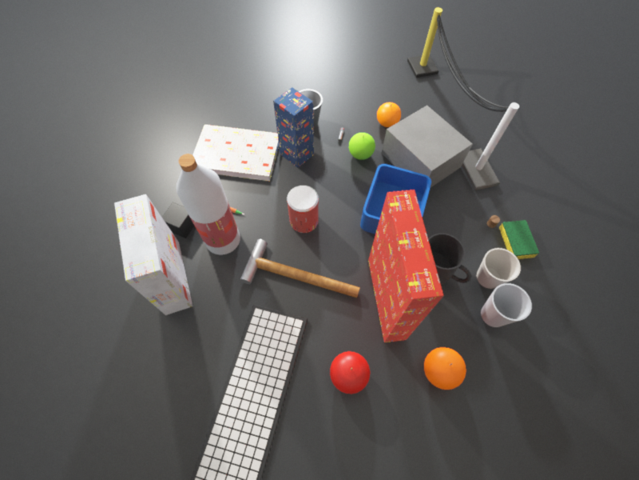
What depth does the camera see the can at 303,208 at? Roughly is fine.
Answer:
around 91 centimetres
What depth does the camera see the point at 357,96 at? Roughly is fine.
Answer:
around 123 centimetres
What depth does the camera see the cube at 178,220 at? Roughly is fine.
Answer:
around 96 centimetres
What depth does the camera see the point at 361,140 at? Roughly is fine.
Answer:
around 106 centimetres
